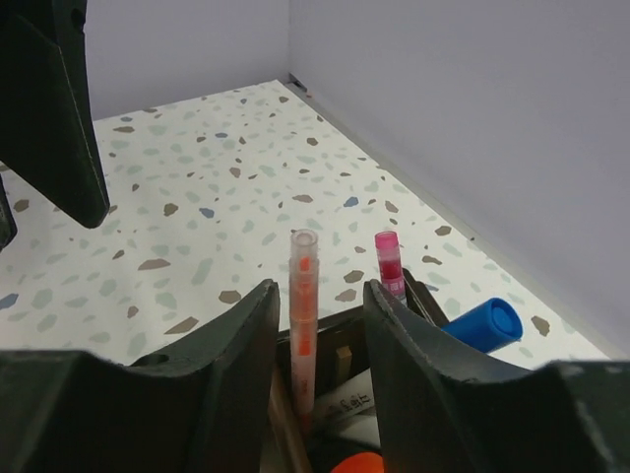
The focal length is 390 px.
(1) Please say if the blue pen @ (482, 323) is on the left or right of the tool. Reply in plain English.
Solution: Relative to my fingers, the blue pen @ (482, 323) is on my right.
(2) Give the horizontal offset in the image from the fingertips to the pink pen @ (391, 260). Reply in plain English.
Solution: The horizontal offset in the image from the tool tip to the pink pen @ (391, 260) is 3.0 cm right.
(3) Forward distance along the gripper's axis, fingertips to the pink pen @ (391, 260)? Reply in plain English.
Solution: Along the tool axis, the pink pen @ (391, 260) sits beyond the tool tip by 1.5 cm.
